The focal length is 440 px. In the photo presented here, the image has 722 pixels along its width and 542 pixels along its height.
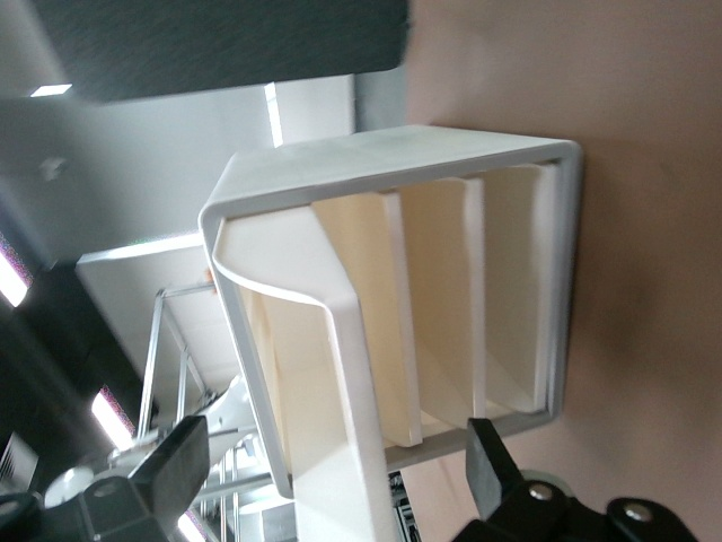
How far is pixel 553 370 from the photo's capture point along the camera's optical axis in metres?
0.42

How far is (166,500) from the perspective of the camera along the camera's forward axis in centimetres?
11.9

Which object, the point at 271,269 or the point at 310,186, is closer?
the point at 271,269

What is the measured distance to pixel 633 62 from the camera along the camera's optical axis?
28.5 cm

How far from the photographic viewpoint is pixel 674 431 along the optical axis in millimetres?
307

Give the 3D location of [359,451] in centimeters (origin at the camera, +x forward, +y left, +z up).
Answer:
(21.8, 0.3, -8.8)

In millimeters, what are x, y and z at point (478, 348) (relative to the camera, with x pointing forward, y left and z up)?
(400, -105, -66)

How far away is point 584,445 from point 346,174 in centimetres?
33.9

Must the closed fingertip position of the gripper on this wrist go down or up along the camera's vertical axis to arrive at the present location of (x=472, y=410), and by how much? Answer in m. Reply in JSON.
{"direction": "down", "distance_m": 0.071}

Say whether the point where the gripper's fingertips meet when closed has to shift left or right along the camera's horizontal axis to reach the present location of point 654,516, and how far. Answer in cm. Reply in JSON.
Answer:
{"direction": "right", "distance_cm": 7.3}

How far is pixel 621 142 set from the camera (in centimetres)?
30.6

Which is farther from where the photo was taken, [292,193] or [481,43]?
[481,43]

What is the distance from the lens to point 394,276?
35.1 centimetres

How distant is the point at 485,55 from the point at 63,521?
1.659 ft

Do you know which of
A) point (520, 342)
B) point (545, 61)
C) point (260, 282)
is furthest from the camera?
point (520, 342)

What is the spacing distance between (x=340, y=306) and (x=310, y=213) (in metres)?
0.13

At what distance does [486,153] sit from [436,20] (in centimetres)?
34.0

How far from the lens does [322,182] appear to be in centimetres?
30.9

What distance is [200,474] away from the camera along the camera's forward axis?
0.470 feet

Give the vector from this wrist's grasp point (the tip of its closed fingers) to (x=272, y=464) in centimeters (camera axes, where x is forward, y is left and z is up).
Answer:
(22.3, 7.2, -10.6)

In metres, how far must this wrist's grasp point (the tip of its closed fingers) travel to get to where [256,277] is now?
0.09

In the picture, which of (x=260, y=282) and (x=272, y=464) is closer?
(x=260, y=282)

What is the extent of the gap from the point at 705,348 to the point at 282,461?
0.33 meters

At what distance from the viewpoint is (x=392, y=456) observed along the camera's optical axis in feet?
1.37

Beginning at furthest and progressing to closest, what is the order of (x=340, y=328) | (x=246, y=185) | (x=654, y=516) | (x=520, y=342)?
(x=520, y=342), (x=246, y=185), (x=340, y=328), (x=654, y=516)

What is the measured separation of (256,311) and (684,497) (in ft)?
1.15

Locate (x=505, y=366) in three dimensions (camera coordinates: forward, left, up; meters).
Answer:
(0.476, -0.154, -0.099)
